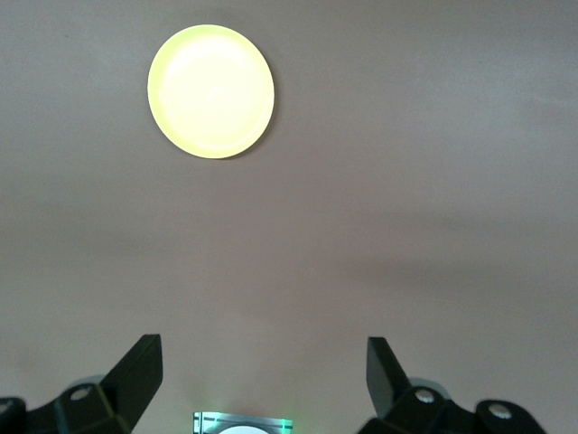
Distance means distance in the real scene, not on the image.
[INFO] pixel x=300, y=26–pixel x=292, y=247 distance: 33 cm.
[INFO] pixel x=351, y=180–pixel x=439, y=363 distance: 37 cm.
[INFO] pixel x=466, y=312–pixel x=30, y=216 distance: 76 cm.
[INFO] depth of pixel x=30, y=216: 58 cm.
